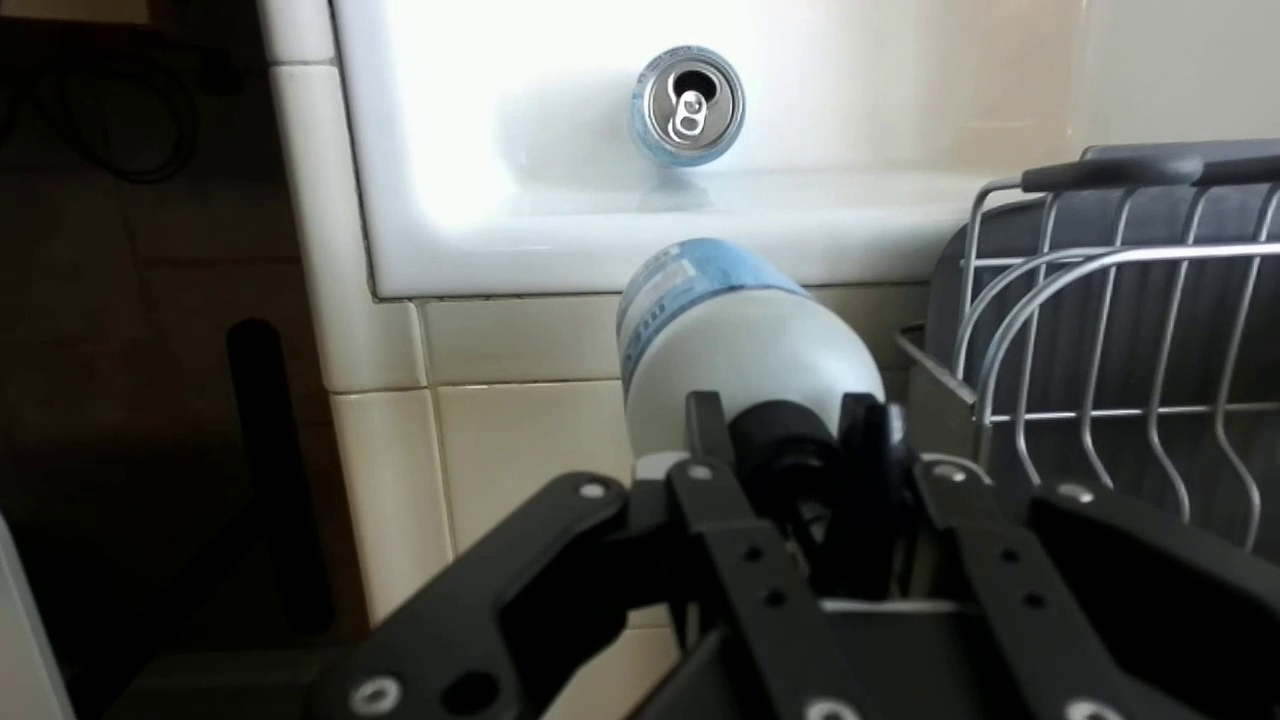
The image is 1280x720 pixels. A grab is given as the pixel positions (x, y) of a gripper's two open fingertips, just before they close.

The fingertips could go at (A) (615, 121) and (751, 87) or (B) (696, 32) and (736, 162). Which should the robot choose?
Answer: A

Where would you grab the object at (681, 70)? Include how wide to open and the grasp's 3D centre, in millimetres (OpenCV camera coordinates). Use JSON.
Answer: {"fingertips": [[618, 111], [752, 101]], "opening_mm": 79, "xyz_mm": [23, -150, 427]}

